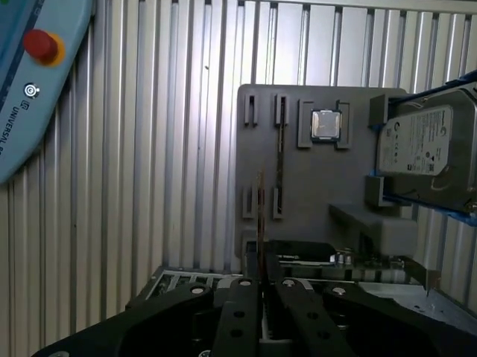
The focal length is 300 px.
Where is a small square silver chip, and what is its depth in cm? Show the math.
Position in the image: (325, 120)
Edge pixels: (326, 110), (326, 140)
Size in pixels = 140 - 110 = 30 px
True size ≈ 3.5 cm
Depth = focal length * true size / size in pixels = 300 * 3.5 / 30 = 35.0 cm
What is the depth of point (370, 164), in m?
0.361
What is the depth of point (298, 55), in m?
0.357
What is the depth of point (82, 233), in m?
0.374
